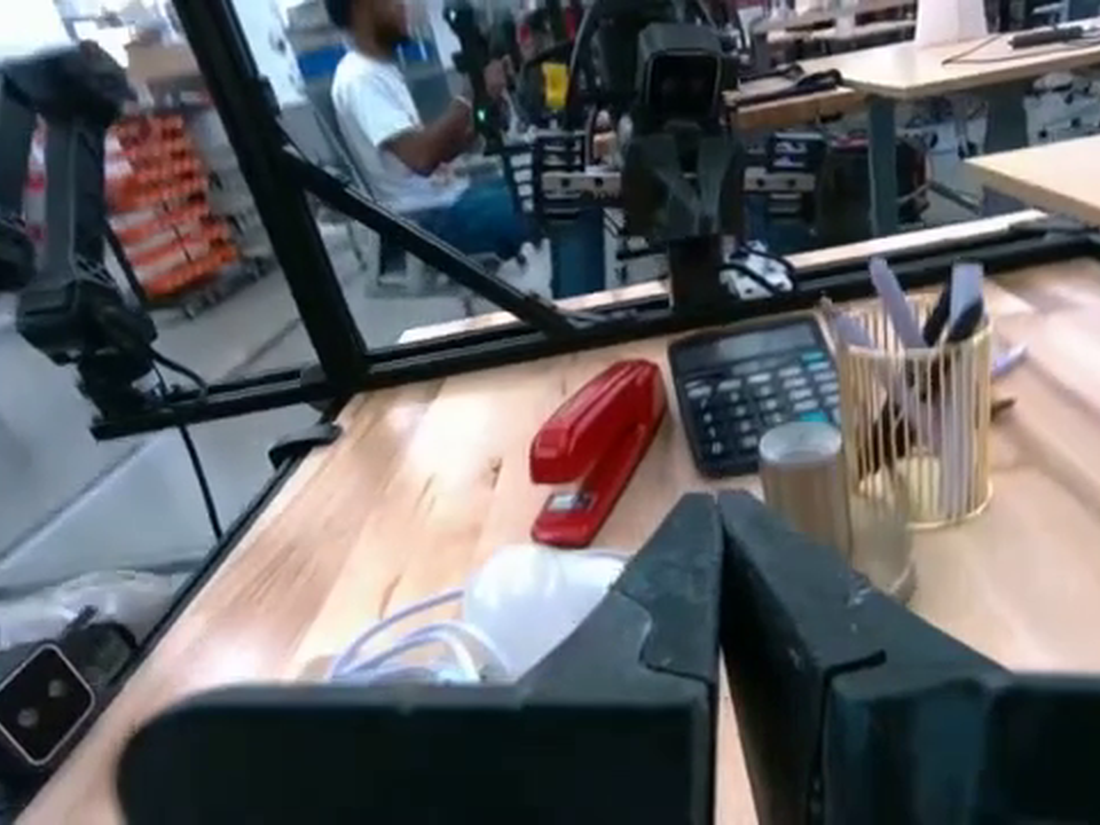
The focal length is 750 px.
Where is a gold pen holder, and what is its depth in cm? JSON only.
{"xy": [915, 390], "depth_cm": 36.3}
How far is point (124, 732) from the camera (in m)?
0.365
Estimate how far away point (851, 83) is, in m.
2.056
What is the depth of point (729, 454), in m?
0.470
